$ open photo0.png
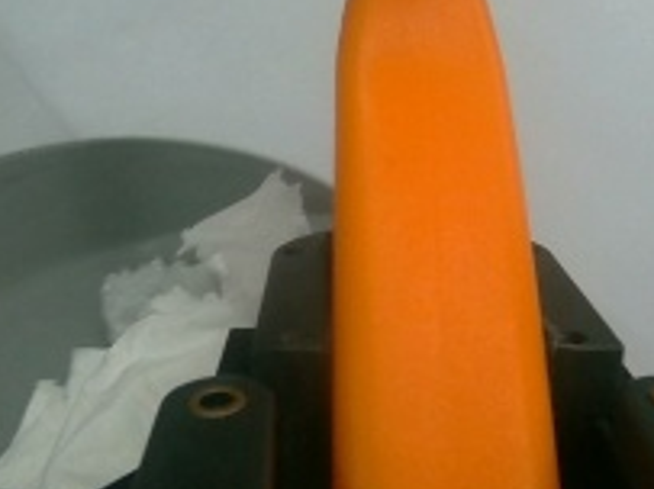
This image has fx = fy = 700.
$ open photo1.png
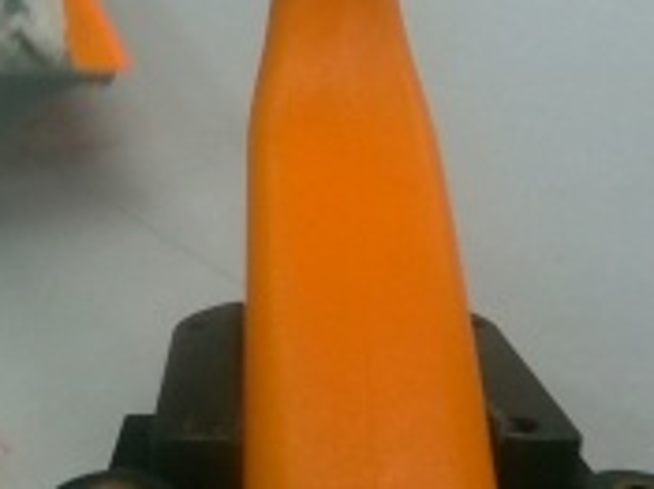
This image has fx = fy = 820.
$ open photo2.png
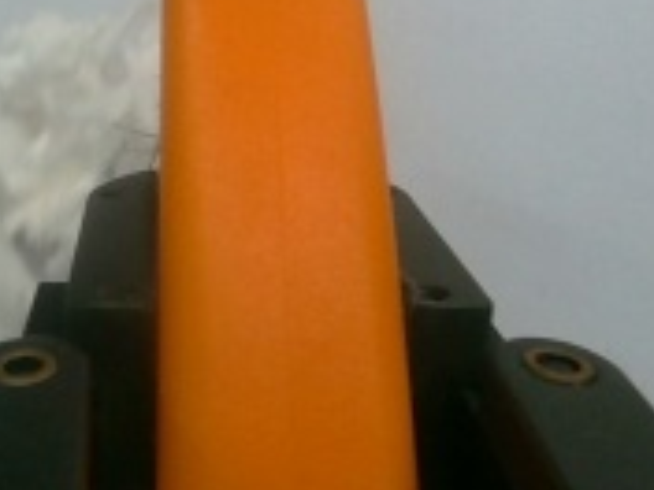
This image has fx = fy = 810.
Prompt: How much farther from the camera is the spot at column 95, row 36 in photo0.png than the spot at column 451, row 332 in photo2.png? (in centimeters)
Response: 22.5 centimetres

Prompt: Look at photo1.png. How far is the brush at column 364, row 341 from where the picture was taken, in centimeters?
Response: Approximately 8.1 centimetres

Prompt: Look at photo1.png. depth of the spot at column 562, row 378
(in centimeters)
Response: Approximately 21.8 centimetres

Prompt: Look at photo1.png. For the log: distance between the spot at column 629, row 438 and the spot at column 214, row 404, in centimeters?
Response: Approximately 15.2 centimetres

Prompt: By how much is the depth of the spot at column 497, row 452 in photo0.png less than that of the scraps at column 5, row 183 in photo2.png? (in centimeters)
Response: 14.4 centimetres

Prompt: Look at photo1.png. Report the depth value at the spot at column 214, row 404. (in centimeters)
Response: Approximately 8.2 centimetres

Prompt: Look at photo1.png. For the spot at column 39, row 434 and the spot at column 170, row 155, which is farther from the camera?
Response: The spot at column 170, row 155

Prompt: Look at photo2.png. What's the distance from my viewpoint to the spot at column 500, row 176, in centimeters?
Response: Approximately 25.7 centimetres

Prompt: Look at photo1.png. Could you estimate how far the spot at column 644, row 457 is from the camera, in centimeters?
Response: Approximately 19.9 centimetres

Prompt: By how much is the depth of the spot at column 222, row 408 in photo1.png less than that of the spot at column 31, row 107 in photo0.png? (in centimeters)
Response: 20.0 centimetres

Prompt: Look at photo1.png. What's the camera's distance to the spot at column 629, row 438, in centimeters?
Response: Approximately 20.3 centimetres

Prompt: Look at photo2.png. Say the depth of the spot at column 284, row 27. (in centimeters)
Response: Approximately 8.8 centimetres

